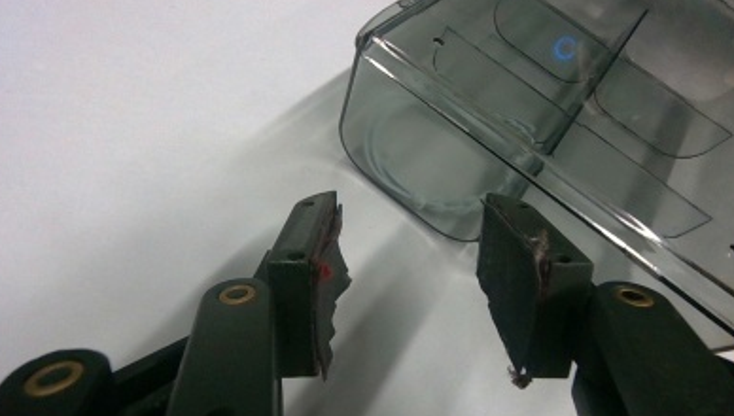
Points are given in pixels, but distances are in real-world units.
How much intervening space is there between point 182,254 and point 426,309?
0.07 m

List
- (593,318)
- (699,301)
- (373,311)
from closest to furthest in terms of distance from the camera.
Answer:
(593,318) < (699,301) < (373,311)

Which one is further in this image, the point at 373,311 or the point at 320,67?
the point at 320,67

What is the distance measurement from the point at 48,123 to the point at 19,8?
0.06m

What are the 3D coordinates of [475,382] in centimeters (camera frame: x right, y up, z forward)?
(3.2, -5.1, 11.9)

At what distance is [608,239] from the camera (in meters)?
0.10

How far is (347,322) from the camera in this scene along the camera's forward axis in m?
0.12

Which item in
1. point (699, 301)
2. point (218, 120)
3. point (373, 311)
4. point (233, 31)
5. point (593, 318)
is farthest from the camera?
point (233, 31)

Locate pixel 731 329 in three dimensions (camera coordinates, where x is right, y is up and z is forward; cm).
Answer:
(8.5, -2.9, 9.4)

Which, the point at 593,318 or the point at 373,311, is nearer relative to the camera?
the point at 593,318

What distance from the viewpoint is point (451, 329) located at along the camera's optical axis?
0.12m

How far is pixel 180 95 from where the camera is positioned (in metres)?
0.14

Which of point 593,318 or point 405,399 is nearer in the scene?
point 593,318

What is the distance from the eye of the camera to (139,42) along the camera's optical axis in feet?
0.50

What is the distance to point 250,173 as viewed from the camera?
5.37 inches

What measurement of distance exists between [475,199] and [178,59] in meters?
0.12

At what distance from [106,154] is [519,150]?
122 mm

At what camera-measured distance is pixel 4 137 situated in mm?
123

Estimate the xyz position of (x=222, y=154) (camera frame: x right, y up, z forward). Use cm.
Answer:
(-4.8, 1.8, 13.7)

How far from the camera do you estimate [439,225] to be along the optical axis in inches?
5.52

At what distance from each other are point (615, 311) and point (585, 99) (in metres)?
0.17

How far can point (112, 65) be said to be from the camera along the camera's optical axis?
0.476 ft
